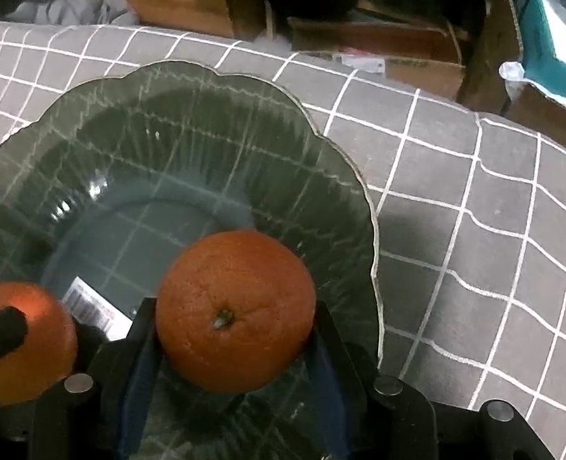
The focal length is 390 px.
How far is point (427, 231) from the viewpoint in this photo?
0.177m

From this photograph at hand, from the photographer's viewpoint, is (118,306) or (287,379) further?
(118,306)

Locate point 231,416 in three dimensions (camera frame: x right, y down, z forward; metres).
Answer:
(-0.021, 0.085, 0.163)

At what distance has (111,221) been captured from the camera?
21.6cm

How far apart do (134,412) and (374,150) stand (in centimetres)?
17.0

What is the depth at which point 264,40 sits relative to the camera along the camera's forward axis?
74.5 centimetres

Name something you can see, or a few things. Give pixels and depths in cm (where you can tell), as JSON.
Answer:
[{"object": "larger orange", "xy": [236, 309], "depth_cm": 9.1}, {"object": "white barcode sticker", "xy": [94, 304], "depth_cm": 19.7}, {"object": "dark green scalloped glass plate", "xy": [331, 157]}]

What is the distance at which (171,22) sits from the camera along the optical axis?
71.7 cm

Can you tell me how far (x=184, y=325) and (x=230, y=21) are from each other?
70.7 centimetres

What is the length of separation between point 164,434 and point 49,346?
0.070 m

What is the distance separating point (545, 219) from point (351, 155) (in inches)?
4.39

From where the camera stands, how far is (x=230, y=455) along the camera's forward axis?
0.504ft

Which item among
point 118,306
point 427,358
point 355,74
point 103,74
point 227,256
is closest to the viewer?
point 227,256

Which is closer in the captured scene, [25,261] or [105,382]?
[105,382]

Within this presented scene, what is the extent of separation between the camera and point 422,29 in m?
0.541

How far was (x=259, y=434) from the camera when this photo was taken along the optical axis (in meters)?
0.154

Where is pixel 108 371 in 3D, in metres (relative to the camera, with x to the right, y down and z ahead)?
(-0.038, 0.032, 0.078)

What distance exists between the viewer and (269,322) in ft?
0.303
